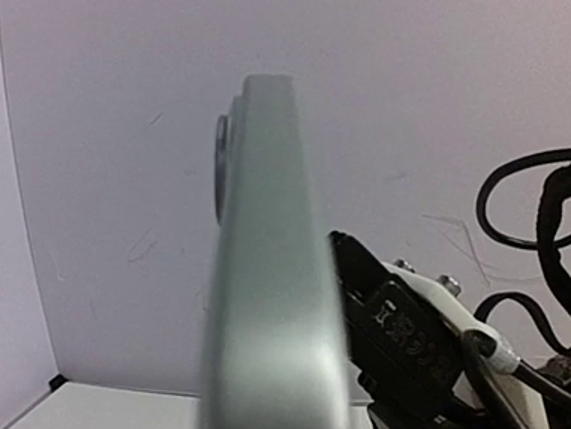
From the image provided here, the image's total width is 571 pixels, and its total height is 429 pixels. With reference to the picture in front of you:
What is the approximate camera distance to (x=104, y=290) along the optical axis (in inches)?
27.68

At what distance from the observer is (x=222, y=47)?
60.0 centimetres

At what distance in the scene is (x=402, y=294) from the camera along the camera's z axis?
120mm

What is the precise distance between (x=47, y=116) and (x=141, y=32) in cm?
19.2

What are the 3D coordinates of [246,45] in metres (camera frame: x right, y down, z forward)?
(-0.046, -0.204, 0.594)

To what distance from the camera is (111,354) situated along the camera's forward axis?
2.370 ft

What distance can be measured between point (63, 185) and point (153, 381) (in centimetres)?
31.9

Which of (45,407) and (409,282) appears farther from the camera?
(45,407)

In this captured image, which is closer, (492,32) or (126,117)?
(492,32)

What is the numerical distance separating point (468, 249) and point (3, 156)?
25.78 inches

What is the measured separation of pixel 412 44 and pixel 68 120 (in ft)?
1.542

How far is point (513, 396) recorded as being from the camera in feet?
0.410

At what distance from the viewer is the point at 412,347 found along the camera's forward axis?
122mm

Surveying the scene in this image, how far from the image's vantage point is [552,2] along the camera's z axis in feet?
1.651

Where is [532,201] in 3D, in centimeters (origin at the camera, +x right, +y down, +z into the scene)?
(29.0, -1.6, 55.1)

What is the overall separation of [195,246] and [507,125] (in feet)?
1.361

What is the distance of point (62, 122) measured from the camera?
2.198 feet

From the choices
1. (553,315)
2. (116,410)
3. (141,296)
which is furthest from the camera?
(141,296)

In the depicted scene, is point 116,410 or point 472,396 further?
point 116,410

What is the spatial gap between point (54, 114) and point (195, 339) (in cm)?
37.9

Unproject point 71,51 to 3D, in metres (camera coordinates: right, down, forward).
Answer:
(-0.297, -0.230, 0.646)

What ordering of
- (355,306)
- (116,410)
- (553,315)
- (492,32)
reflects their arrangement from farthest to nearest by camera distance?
(116,410) > (553,315) > (492,32) > (355,306)

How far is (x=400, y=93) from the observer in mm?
566
